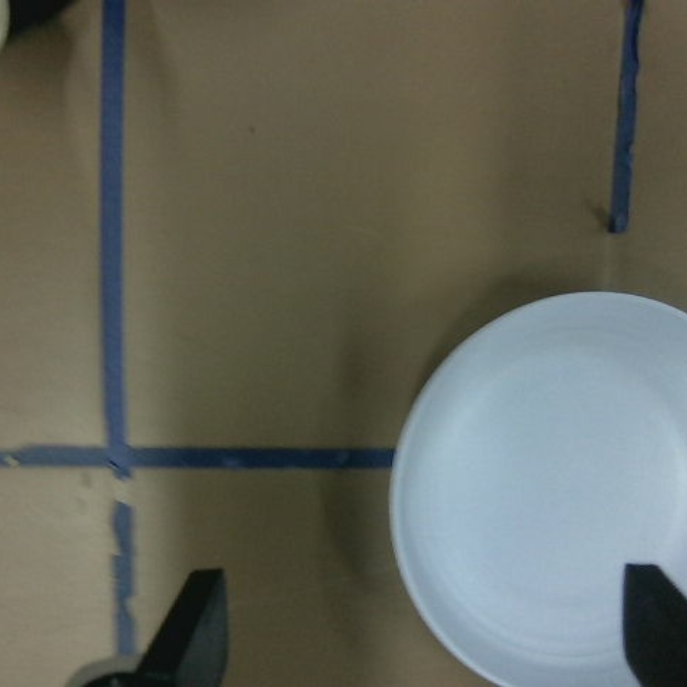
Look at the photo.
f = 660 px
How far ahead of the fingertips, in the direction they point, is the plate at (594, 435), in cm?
18.2 cm
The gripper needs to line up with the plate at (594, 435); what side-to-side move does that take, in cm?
right 10.3 cm
